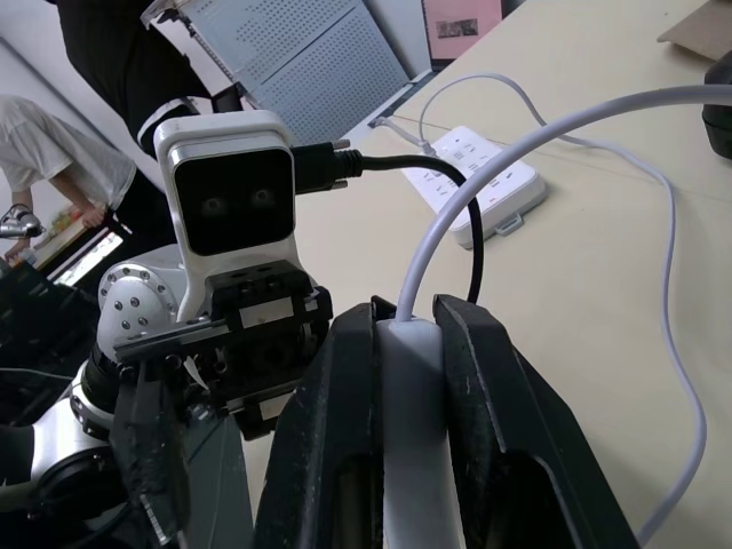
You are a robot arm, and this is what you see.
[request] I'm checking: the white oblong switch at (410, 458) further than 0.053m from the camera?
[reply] Yes.
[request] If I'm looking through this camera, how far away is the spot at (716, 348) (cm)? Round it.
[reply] ~23cm.
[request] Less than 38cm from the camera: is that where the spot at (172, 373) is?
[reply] Yes.
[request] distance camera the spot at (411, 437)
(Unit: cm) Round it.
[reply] ~8cm.
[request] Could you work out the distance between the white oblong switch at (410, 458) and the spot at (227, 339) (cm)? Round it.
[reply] ~9cm.
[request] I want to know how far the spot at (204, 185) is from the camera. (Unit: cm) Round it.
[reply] ~15cm.
